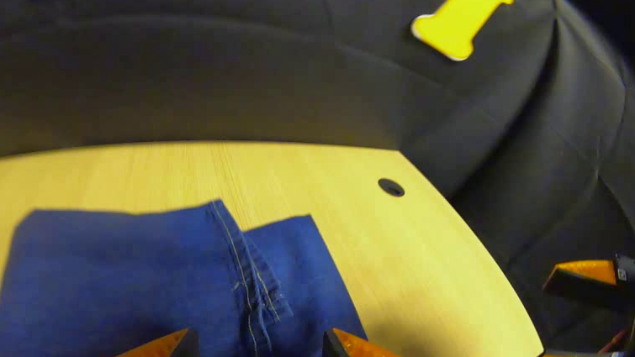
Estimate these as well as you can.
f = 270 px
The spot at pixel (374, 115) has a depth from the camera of 40 cm.
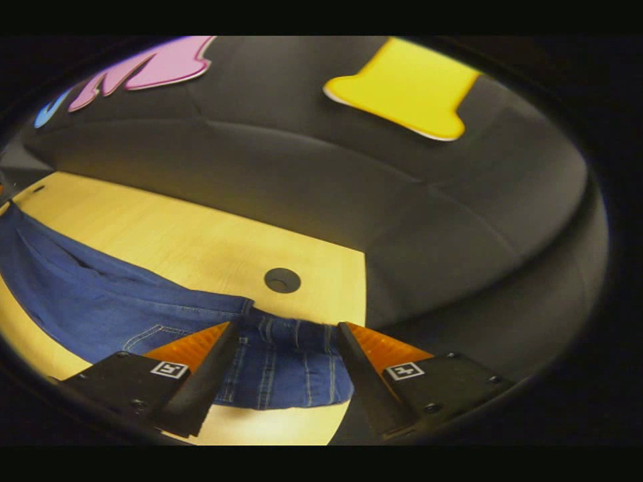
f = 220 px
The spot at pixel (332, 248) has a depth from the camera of 40 cm.
